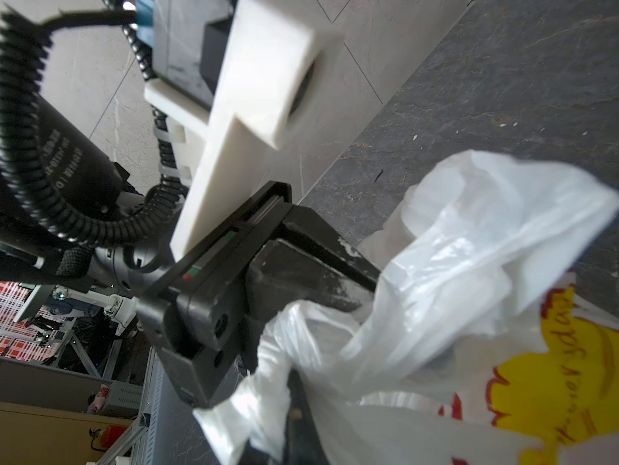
the spot at (62, 94)-the spot at (191, 87) closer to camera ... spot at (191, 87)
the spot at (84, 48) z distance from camera (mm) ... 430
the bag at pixel (472, 258) depth (from camera) (mm) ... 64
the spot at (241, 227) depth from viewpoint (mm) ... 110
the spot at (574, 39) depth value (mm) ... 371
camera depth of the spot at (269, 396) (mm) ... 73
the spot at (187, 55) depth (mm) ... 65
